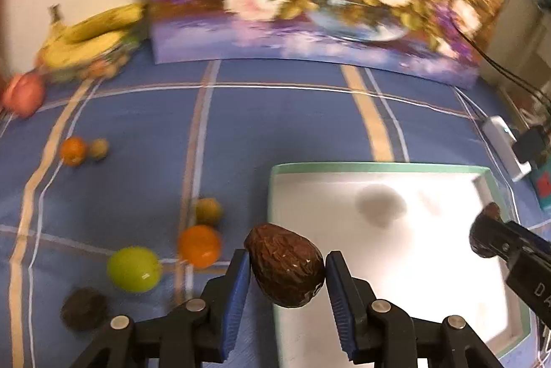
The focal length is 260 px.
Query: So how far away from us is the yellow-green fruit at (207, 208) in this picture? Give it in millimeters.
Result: 215 mm
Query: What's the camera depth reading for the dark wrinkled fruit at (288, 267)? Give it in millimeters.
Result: 103 mm
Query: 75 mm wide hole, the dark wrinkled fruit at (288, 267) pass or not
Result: yes
